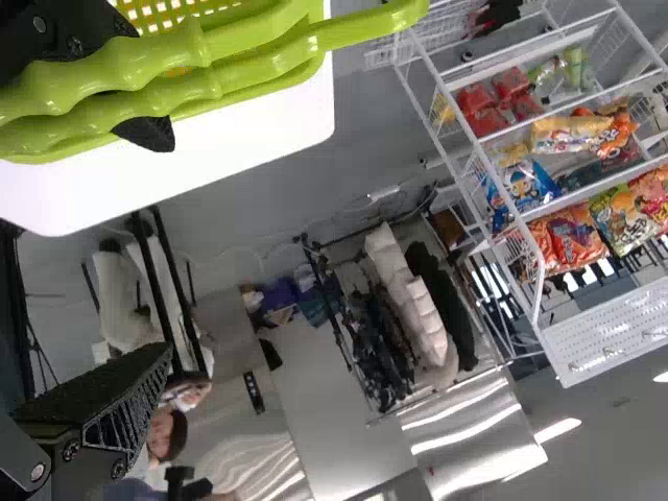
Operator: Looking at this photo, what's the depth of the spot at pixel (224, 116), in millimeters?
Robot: 673 millimeters, roughly.
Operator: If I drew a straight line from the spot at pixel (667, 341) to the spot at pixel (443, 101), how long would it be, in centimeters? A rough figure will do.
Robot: Just about 111 centimeters.
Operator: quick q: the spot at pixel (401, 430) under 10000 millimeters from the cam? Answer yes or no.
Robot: Yes.
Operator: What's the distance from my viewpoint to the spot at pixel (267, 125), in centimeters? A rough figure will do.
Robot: Estimated at 73 centimeters.
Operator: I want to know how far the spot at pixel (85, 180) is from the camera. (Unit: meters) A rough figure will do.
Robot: 0.68 meters from the camera.
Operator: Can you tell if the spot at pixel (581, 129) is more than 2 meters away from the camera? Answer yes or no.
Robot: No.
